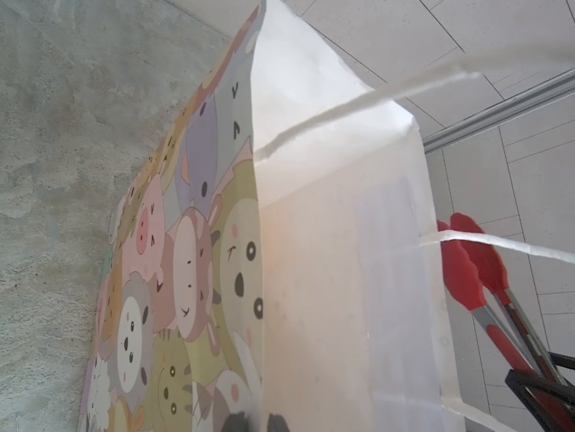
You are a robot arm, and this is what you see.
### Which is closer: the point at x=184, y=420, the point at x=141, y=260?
The point at x=184, y=420

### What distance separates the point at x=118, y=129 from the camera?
35.3 cm

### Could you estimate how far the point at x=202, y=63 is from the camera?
46.6 cm

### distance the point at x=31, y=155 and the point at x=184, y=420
29.6 cm

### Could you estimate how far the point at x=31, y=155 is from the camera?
28.6 cm

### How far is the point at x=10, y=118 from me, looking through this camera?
28.3 cm

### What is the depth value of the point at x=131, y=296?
19.6 cm

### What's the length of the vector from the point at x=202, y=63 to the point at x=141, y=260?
35.9 cm

